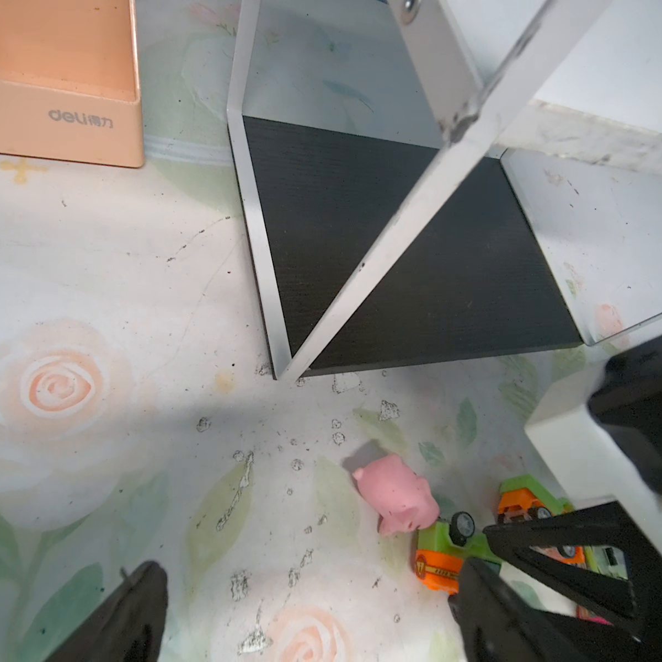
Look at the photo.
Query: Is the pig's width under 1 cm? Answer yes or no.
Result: no
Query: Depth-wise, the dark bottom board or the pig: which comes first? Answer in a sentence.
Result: Checking the dark bottom board against the pig, the one with less depth is the pig.
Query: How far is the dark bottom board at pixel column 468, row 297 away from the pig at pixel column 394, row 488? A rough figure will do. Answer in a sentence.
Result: The segment joining the dark bottom board at pixel column 468, row 297 and the pig at pixel column 394, row 488 has a length of 16 cm.
